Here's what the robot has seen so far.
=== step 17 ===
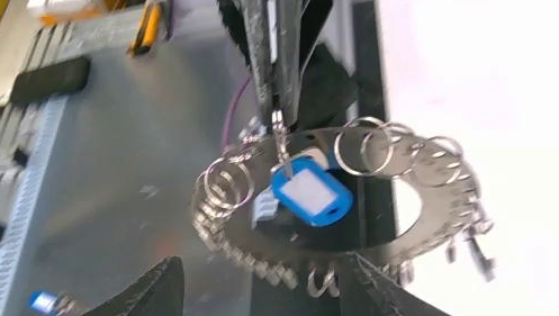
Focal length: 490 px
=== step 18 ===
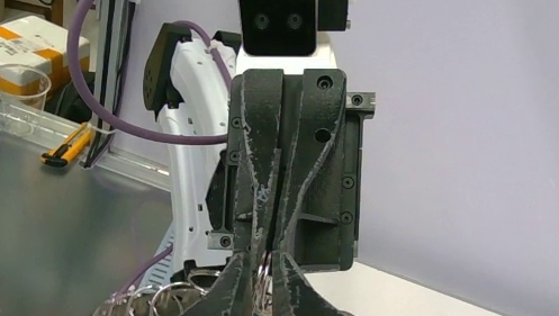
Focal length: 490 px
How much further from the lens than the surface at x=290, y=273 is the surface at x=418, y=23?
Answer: 52.3 centimetres
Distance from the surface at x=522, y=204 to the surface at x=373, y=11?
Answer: 38.2 centimetres
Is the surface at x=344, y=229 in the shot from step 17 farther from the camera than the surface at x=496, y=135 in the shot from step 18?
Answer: No
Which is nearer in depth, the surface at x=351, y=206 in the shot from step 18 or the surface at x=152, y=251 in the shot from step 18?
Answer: The surface at x=351, y=206 in the shot from step 18
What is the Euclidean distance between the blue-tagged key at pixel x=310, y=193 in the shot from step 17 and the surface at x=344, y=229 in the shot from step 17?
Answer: 36.4 centimetres
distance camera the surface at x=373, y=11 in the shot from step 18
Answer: 64.6 centimetres
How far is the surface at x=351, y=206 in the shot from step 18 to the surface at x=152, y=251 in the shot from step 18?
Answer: 50.3 centimetres
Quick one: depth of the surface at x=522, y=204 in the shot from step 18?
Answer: 76.0 centimetres
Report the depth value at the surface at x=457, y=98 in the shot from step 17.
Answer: 60.7 centimetres
